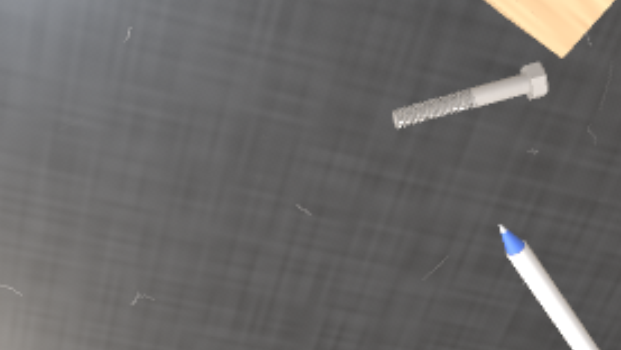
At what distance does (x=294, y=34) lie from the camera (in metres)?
0.238

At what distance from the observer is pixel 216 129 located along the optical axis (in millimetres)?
247

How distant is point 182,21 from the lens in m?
0.233

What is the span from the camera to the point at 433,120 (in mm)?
253

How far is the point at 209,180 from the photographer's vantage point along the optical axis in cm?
25.4

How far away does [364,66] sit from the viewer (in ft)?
0.801
